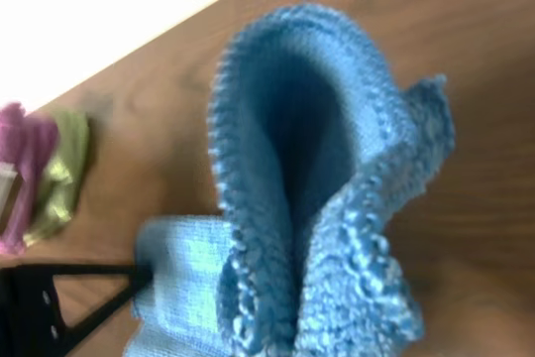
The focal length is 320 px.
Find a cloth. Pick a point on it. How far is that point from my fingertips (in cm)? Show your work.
Where the fingertips would meet: at (299, 295), depth ~ 9.5 cm
Cloth: at (22, 137), depth ~ 35.2 cm
Forward = object depth - fingertip depth = 35.2 - 9.5 = 25.7 cm
Right of the fingertips ~ -30.7 cm
Down from the fingertips ~ -7.9 cm
Total distance = sqrt(forward**2 + right**2 + down**2) = sqrt(25.7**2 + (-30.7)**2 + (-7.9)**2) = 40.8 cm
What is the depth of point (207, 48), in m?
0.34
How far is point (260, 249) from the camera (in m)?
0.09
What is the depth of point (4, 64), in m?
0.56
